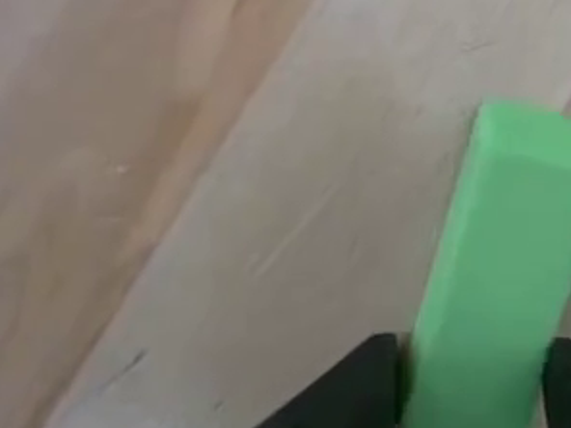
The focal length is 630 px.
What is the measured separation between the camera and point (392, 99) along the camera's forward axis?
100mm

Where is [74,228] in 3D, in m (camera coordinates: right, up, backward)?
(-0.032, -0.003, -0.106)

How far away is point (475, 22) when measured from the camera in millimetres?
98

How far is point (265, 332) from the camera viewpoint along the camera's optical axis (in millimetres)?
107

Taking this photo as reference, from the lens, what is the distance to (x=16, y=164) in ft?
0.344

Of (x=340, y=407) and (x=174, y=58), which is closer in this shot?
(x=340, y=407)

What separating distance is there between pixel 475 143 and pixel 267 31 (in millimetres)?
36

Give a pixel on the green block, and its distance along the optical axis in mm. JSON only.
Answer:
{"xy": [500, 276], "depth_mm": 90}

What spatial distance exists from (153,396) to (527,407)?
0.205 ft

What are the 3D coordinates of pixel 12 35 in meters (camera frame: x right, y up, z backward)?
(-0.039, 0.026, -0.102)

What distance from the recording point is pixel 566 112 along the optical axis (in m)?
0.099

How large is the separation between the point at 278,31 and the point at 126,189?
34mm

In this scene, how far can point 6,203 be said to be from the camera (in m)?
0.106

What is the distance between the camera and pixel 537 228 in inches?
3.46

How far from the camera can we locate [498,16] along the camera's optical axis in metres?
0.098

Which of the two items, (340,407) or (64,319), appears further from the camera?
(64,319)
